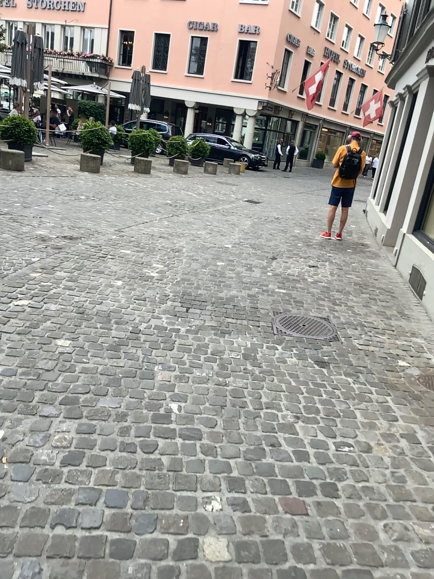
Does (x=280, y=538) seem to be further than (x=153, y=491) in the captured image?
No

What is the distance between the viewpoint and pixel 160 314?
3680 mm

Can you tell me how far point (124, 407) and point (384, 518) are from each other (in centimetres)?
126

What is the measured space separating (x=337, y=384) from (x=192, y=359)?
90cm

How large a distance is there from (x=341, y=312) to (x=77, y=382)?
2.59m

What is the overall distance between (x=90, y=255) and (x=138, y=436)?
3.08 metres

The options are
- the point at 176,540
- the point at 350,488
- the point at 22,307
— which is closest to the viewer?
the point at 176,540

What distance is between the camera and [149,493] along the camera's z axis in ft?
6.03

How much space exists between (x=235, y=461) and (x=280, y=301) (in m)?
2.42

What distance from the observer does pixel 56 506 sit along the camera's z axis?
1.72 m

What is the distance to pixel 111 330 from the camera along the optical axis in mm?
3275

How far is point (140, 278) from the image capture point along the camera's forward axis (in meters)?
4.45

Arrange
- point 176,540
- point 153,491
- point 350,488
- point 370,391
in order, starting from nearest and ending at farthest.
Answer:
point 176,540
point 153,491
point 350,488
point 370,391

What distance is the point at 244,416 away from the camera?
245 cm

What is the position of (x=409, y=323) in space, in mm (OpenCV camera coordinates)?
(1712, 357, 4270)

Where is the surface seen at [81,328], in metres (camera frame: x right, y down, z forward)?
(-0.91, 0.30, 3.24)

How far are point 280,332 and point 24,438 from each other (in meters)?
2.08

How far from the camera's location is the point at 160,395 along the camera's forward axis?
100 inches

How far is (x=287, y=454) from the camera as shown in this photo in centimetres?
219

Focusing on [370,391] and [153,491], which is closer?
[153,491]

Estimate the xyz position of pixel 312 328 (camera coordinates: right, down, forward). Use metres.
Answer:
(0.76, 0.36, 3.84)

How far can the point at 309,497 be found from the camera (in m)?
1.93
